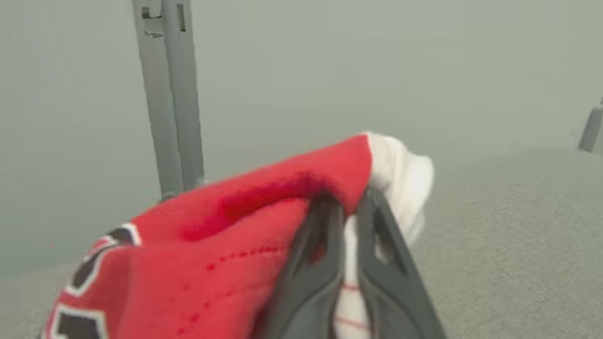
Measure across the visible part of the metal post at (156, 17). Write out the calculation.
Actual size: about 6.9 cm
Endpoints: (135, 19), (192, 14)
Size in the image = sqrt((192 - 135)^2 + (19 - 14)^2) = 57 px
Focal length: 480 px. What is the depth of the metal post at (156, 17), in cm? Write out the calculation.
Distance from the camera = focal length * actual size / size in the image = 480 * 6.9 / 57 = 58.1 cm
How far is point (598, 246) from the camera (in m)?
0.428
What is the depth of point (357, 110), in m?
0.812
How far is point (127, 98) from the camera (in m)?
0.610
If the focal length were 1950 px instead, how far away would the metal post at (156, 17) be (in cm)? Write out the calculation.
Distance from the camera = focal length * actual size / size in the image = 1950 * 6.9 / 57 = 236.1 cm
